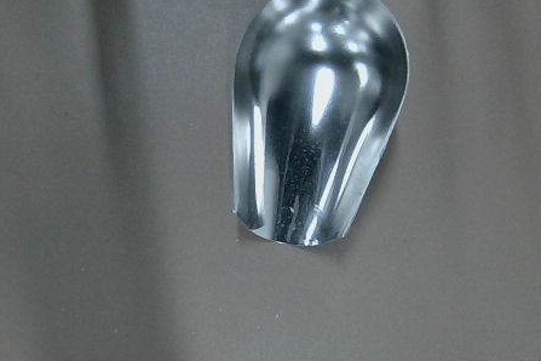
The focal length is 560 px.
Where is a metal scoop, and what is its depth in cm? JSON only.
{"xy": [320, 84], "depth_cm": 31.8}
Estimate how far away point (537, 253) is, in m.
0.351
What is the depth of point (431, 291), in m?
0.352
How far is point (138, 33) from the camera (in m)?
0.344
